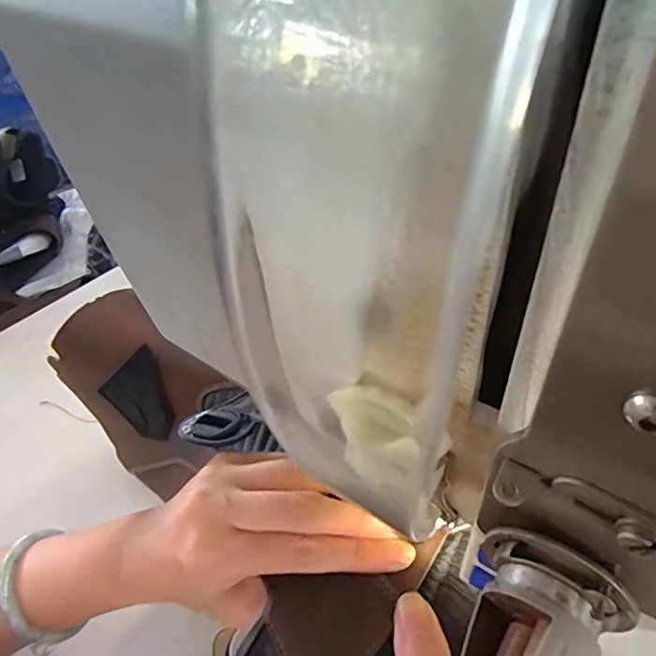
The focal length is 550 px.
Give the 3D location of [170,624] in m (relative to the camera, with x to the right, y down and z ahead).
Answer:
(-0.116, 0.218, 0.401)

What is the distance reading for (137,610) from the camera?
1.351 ft

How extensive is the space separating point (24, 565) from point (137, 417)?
0.378ft

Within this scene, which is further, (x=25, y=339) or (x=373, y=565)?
(x=25, y=339)

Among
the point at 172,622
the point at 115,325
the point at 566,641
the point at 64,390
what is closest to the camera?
the point at 566,641

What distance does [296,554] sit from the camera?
0.751ft

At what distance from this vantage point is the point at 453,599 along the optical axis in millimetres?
221

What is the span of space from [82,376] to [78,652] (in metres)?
0.20

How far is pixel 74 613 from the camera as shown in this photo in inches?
11.30

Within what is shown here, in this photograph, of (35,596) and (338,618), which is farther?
(35,596)

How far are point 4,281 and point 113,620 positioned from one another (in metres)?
0.70

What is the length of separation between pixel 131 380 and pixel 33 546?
0.368 feet

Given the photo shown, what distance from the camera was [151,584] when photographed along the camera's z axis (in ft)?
0.87

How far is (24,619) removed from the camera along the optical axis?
0.29 m

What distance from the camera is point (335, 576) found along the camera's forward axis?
0.764ft

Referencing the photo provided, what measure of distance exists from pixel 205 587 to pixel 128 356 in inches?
7.00

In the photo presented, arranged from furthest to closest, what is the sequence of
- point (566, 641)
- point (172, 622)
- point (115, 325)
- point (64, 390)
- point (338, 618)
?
1. point (64, 390)
2. point (172, 622)
3. point (115, 325)
4. point (338, 618)
5. point (566, 641)

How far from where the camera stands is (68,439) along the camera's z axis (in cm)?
54.0

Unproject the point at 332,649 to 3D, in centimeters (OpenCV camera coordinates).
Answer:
(0.2, 12.6, 21.4)

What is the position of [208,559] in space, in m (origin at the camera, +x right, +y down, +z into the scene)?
(-0.050, 0.097, 0.228)

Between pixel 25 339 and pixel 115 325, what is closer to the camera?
pixel 115 325

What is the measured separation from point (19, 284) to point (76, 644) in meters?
0.69

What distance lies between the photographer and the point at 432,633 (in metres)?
0.20
